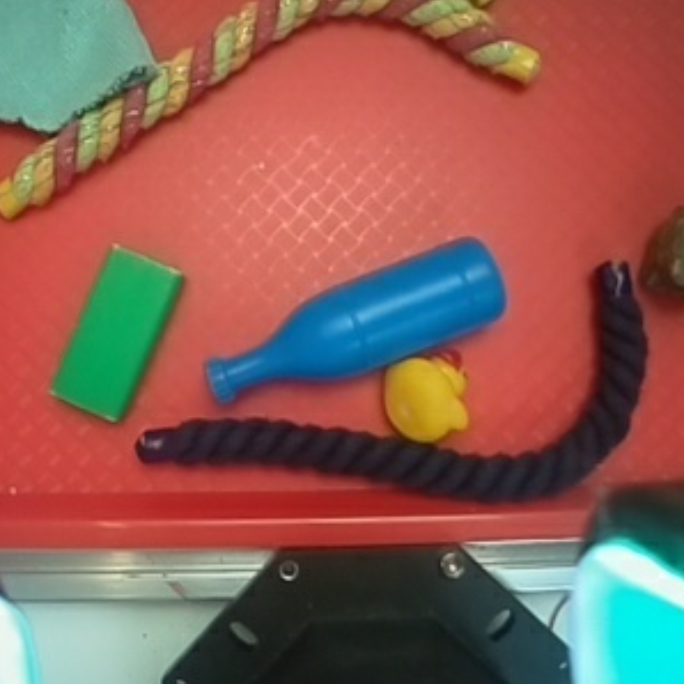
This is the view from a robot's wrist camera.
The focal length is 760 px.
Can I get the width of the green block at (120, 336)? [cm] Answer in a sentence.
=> For the green block at (120, 336), the width is 3.0 cm.
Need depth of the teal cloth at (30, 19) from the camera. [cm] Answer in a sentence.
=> The z-distance from the camera to the teal cloth at (30, 19) is 29.9 cm.
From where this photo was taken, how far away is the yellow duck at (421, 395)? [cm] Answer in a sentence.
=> Relative to the camera, the yellow duck at (421, 395) sits at a depth of 28.2 cm.
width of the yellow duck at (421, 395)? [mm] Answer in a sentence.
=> From the image, the width of the yellow duck at (421, 395) is estimated at 30 mm.
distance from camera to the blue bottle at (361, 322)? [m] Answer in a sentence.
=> The blue bottle at (361, 322) has a depth from the camera of 0.276 m.
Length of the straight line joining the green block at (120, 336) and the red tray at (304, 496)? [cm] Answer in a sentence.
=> The distance of the green block at (120, 336) from the red tray at (304, 496) is about 9.2 cm.
